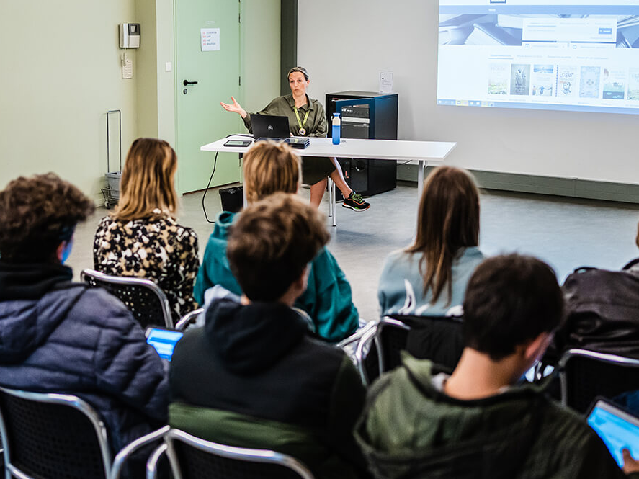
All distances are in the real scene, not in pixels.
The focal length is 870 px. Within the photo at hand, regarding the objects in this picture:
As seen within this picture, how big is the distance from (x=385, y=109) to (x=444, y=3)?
1.16 m

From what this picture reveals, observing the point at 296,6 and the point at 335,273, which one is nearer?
the point at 335,273

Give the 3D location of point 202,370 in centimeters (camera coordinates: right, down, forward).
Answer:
(-24, 27, 179)

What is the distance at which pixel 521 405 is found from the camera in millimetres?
1352

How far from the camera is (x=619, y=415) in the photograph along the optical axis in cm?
159

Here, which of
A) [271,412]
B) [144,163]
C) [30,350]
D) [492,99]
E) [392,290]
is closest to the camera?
[271,412]

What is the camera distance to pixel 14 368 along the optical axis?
211 centimetres

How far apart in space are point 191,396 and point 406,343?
799 millimetres

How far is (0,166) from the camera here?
687cm

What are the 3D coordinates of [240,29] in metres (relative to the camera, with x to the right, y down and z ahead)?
(-0.79, -2.11, 8.75)

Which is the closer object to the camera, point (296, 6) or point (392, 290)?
point (392, 290)

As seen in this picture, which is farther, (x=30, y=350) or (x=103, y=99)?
(x=103, y=99)

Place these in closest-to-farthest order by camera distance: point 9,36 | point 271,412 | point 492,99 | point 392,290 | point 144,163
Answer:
1. point 271,412
2. point 392,290
3. point 144,163
4. point 9,36
5. point 492,99

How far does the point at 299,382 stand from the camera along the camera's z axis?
1.71m

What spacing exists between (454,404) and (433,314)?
1155mm

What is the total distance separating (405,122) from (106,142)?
302cm

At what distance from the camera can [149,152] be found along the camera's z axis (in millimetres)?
3205

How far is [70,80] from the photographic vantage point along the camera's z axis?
7.34 m

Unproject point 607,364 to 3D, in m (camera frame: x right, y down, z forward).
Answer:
(0.78, 0.34, 2.35)

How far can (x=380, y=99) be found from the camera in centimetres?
843

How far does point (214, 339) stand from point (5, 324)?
591mm

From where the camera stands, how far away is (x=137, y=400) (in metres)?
2.10

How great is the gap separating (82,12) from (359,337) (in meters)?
5.45
